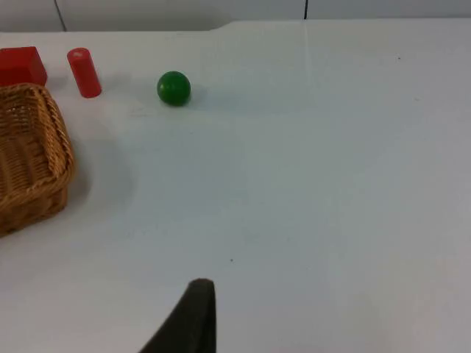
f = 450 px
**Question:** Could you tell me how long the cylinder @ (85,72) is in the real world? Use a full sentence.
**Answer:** The true length of the cylinder @ (85,72), not its pixel size, is 2.6in.

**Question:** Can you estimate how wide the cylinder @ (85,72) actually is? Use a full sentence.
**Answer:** The width across the cylinder @ (85,72) works out to 1.2in.

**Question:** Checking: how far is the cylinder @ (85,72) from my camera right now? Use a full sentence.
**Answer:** The z-distance from the camera to the cylinder @ (85,72) is 23.2in.

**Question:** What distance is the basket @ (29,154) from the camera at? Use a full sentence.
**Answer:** Looking through the camera, the basket @ (29,154) is about 20.2in away.

